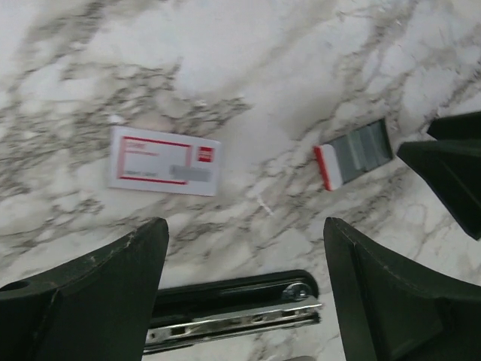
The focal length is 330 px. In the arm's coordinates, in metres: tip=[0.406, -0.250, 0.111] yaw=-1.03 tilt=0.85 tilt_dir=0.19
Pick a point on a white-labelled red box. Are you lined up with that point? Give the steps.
White-labelled red box: at (164, 160)
Spot straight below the gripper: (205, 199)
Error right in the picture: about -0.028 m
Error up in the picture: about 0.029 m
Picture right, in the arm's axes = (cos(yaw), sin(yaw)) = (cos(-1.03), sin(-1.03)) = (0.515, -0.857)
Picture up, in the arm's axes = (-sin(yaw), cos(yaw)) = (0.857, 0.515)
Move = error right * picture right + error up * picture up = -0.028 * (0.515, -0.857) + 0.029 * (0.857, 0.515) = (0.010, 0.039) m
New position = tip + move = (0.406, -0.250) + (0.010, 0.039) = (0.416, -0.211) m
Distance to move = sqrt(0.010^2 + 0.039^2) = 0.040 m
Lined up (within 0.02 m)? 0.040 >= 0.02, so no
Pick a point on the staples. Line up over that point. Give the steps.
Staples: at (361, 143)
Spot straight below the gripper: (205, 199)
Error right in the picture: about 0.128 m
Error up in the picture: about 0.041 m
Picture right, in the arm's axes = (cos(yaw), sin(yaw)) = (cos(-1.03), sin(-1.03)) = (0.515, -0.857)
Picture up, in the arm's axes = (-sin(yaw), cos(yaw)) = (0.857, 0.515)
Move = error right * picture right + error up * picture up = 0.128 * (0.515, -0.857) + 0.041 * (0.857, 0.515) = (0.101, -0.089) m
New position = tip + move = (0.406, -0.250) + (0.101, -0.089) = (0.507, -0.339) m
Distance to move = sqrt(0.101^2 + (-0.089)^2) = 0.135 m
Already lined up (within 0.02 m)? 0.135 >= 0.02, so no
